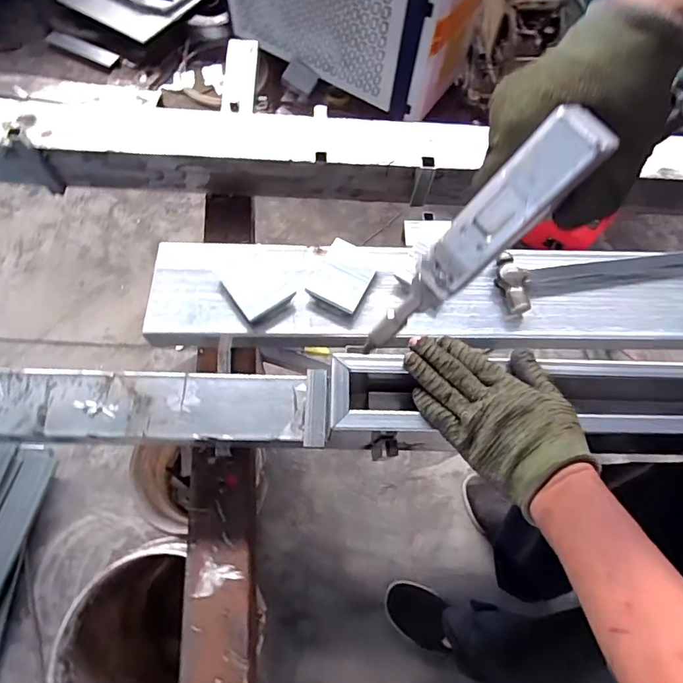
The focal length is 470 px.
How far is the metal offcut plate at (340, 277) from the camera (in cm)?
69.2
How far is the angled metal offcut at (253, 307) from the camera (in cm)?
66.5
